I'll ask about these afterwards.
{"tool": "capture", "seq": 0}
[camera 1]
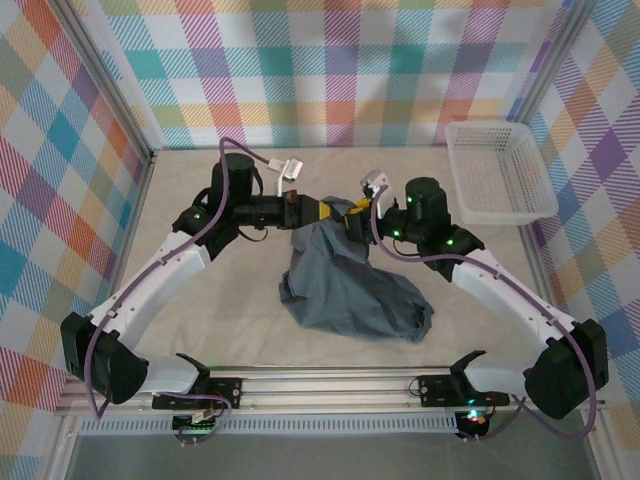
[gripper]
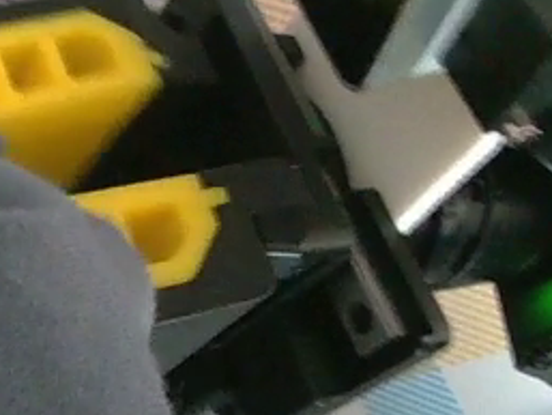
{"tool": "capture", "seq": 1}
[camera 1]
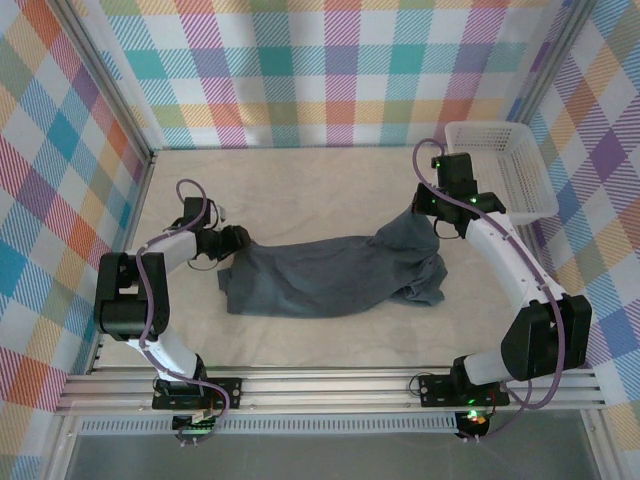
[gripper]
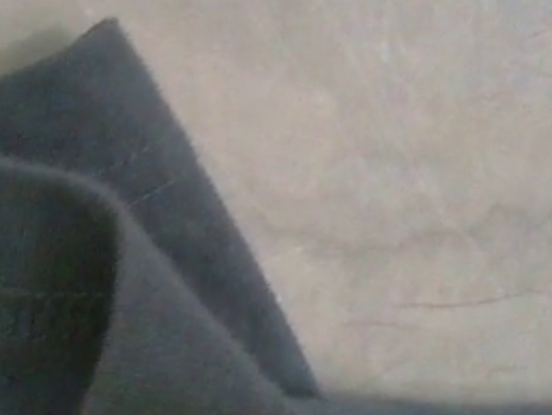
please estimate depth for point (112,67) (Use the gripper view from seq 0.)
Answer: Depth: 15.5 centimetres.
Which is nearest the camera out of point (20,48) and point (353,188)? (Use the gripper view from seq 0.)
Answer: Point (20,48), by the look of it.
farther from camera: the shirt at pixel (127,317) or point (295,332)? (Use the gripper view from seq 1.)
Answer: point (295,332)
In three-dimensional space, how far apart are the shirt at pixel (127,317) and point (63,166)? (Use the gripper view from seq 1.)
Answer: 2.6 centimetres
